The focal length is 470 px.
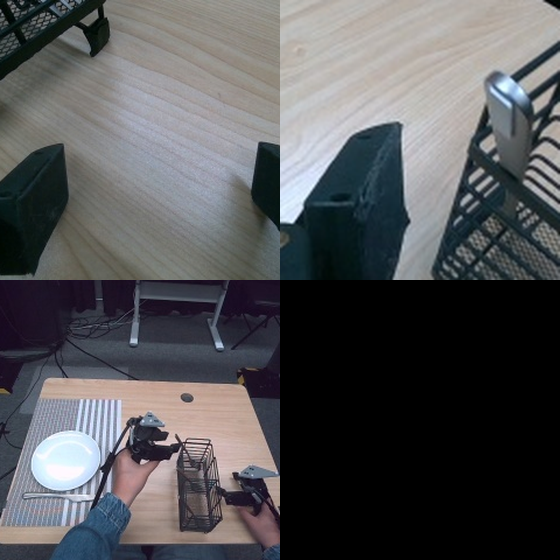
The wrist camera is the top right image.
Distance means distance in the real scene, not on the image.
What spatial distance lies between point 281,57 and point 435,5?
152 mm

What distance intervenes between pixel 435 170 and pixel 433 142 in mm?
25

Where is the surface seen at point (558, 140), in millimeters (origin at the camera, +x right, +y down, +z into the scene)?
(108, 0, 356)

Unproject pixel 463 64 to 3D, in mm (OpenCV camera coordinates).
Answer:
(37, -63, 396)

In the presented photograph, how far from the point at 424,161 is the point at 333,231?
24.2 cm

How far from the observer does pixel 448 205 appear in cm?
29.9

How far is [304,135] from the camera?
12.72 inches

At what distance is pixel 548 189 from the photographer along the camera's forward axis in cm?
32.6

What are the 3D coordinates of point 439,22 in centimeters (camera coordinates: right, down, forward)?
(1.9, -10.3, 42.9)

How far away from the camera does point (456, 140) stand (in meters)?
0.338

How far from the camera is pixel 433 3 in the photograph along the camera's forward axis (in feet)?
1.469

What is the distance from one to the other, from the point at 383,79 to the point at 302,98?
62 mm

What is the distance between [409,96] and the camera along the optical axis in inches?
14.22

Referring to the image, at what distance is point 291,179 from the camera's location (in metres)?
0.299

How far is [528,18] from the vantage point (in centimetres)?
45.6

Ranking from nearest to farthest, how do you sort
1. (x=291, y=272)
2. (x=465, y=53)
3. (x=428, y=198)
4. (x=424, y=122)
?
(x=291, y=272), (x=428, y=198), (x=424, y=122), (x=465, y=53)

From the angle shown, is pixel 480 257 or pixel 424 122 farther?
pixel 424 122

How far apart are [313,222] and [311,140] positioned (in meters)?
0.247

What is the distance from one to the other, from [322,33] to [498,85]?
276mm

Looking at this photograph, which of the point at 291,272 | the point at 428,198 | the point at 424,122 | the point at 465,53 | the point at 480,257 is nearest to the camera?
the point at 291,272

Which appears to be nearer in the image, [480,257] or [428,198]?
[480,257]

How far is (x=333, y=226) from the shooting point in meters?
0.080

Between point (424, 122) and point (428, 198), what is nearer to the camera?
point (428, 198)
